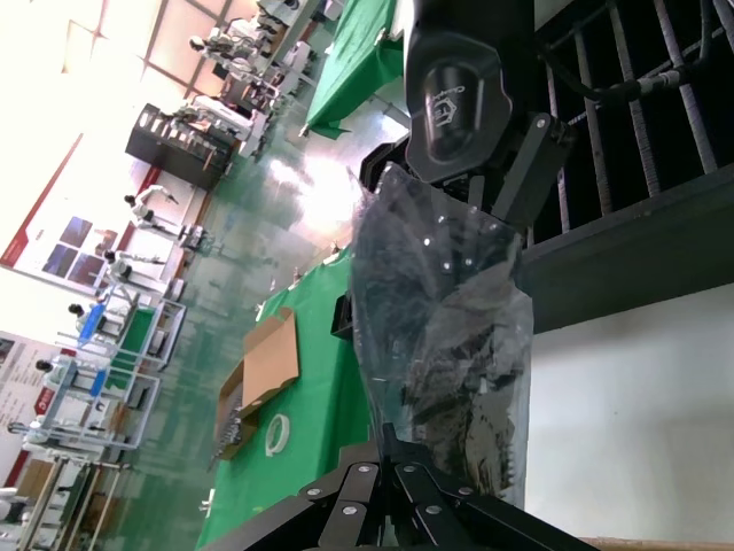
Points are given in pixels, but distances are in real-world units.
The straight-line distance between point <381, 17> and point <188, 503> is 3.84 m.
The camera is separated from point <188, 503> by 3.71 m.
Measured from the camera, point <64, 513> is 5.32 m away.
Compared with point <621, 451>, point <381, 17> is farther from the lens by 1.20 m.
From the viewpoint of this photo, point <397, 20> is 1.54 m away.
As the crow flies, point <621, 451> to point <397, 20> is 1.54 m.
